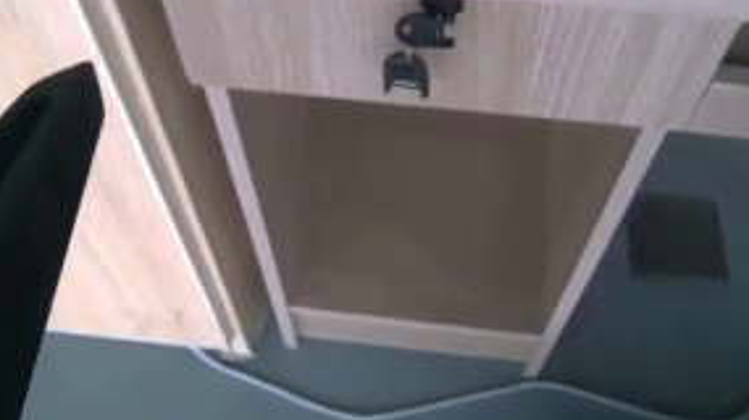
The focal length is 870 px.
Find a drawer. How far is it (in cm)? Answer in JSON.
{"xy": [571, 64], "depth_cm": 46.6}
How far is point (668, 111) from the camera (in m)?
0.492
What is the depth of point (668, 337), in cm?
100.1
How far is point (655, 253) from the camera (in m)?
1.057
